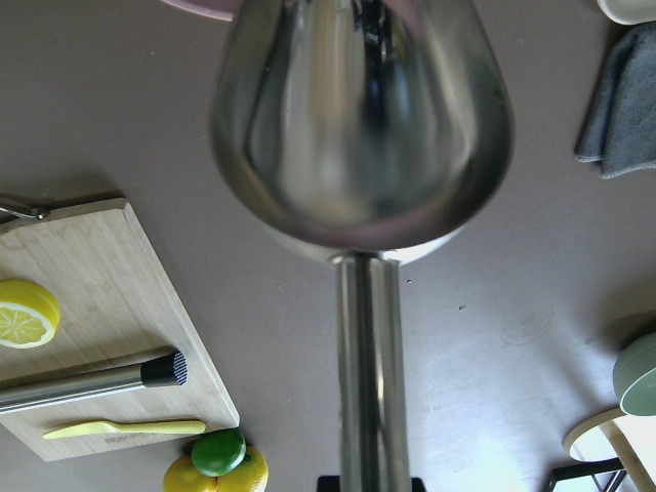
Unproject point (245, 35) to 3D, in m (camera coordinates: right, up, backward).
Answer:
(-0.023, 0.057, -0.129)

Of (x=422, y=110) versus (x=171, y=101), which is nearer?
(x=422, y=110)

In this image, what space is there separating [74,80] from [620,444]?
83.1 centimetres

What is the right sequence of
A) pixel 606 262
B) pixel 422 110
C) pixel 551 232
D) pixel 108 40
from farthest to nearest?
pixel 606 262
pixel 551 232
pixel 108 40
pixel 422 110

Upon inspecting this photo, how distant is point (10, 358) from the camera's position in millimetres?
442

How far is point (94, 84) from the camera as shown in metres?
0.311

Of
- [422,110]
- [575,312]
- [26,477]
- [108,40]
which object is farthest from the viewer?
[26,477]

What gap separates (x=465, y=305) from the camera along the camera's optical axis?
19.62 inches

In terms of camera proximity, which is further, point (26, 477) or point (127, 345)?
point (26, 477)

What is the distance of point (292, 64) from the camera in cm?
11.8

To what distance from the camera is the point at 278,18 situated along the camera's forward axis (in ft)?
0.401

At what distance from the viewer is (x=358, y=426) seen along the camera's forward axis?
0.335 ft

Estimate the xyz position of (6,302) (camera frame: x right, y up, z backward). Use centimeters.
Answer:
(-25.3, -4.6, -37.1)

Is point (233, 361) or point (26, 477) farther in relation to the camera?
point (26, 477)

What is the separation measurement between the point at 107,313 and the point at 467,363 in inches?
15.68

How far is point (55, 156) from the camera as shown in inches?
13.36

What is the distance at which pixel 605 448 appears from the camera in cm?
74.0

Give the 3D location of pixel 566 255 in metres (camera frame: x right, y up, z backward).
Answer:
(0.233, -0.011, -0.467)

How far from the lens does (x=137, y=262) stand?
389mm

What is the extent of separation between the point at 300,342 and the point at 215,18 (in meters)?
0.325

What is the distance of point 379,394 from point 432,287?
1.254ft

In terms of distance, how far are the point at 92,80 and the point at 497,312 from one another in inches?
16.97

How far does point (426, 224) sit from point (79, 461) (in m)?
0.659
